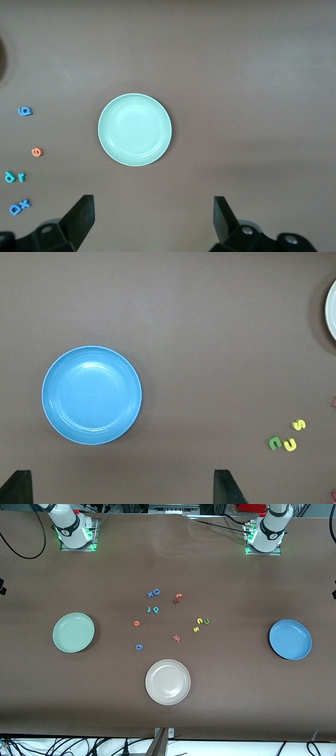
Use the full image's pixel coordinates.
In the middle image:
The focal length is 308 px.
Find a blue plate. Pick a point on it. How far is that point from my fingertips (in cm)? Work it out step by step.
Where the fingertips would meet: at (124, 476), depth ≈ 16.4 cm
Blue plate: at (91, 395), depth ≈ 62.8 cm
Ahead = object depth - fingertip depth = 62.8 - 16.4 = 46.4 cm
Right of the fingertips ≈ -9.6 cm
Down from the fingertips ≈ 1.1 cm
Total distance = √(ahead² + right² + down²) = √(46.4² + (-9.6)² + 1.1²) = 47.4 cm
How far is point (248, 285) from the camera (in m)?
0.65
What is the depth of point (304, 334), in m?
0.66
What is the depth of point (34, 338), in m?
0.63
